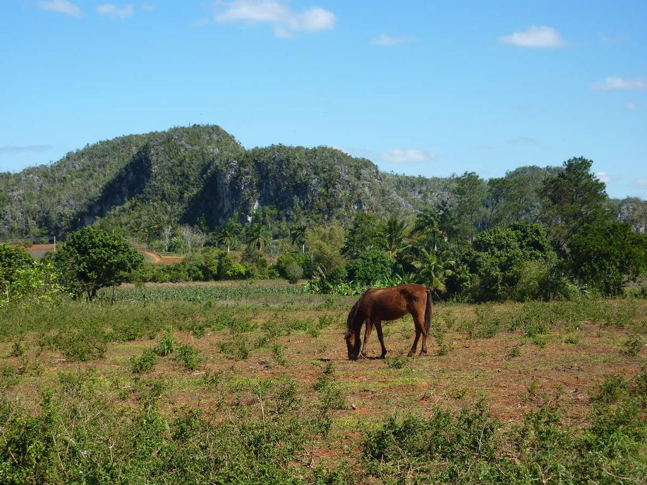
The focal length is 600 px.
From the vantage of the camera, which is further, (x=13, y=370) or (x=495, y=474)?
(x=13, y=370)

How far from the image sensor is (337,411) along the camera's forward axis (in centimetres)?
905

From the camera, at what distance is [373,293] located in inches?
550

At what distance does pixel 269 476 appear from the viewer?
640 cm

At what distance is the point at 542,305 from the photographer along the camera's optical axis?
2309 cm

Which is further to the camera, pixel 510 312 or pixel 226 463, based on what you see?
pixel 510 312

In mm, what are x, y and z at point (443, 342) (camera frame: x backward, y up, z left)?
(-15883, -2618, -3160)

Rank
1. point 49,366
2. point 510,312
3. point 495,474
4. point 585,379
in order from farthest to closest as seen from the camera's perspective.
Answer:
point 510,312, point 49,366, point 585,379, point 495,474

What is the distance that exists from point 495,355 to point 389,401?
4518 mm

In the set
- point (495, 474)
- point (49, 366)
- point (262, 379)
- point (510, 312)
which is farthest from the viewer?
point (510, 312)

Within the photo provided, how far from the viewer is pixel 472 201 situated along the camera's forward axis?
58.7 m

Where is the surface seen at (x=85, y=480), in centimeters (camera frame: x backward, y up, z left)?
(-644, -254, 254)

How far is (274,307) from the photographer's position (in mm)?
31453

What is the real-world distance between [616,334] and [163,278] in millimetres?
55802

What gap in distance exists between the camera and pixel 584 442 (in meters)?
6.71

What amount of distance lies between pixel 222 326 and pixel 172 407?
37.6 ft

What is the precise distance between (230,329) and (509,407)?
13358mm

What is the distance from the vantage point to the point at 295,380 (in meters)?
10.9

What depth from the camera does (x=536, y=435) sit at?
699cm

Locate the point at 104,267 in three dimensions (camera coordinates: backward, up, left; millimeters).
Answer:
(-35062, -1472, 12717)

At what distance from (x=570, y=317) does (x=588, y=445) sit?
11.7 meters

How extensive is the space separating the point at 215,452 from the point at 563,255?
44.9 meters

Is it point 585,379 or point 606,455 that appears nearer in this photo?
point 606,455
